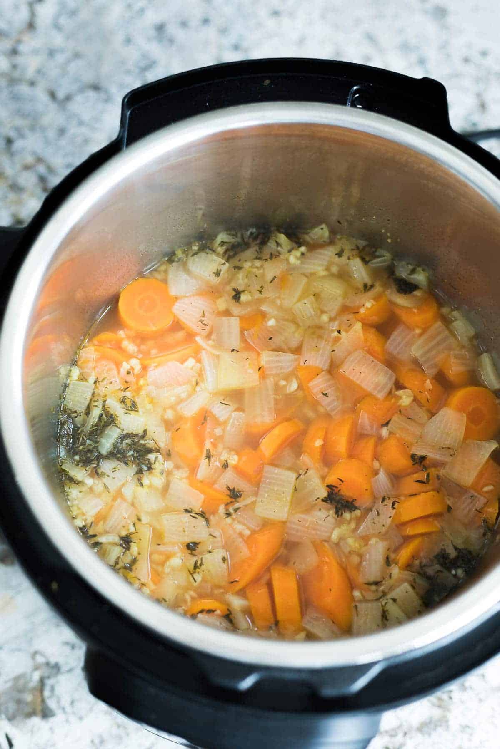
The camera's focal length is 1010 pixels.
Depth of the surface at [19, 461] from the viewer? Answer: 38.2 cm
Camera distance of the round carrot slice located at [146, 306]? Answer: 49.8 cm
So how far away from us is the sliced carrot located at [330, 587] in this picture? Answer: 44.0 cm
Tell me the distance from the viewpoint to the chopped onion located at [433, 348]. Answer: 49.5 cm
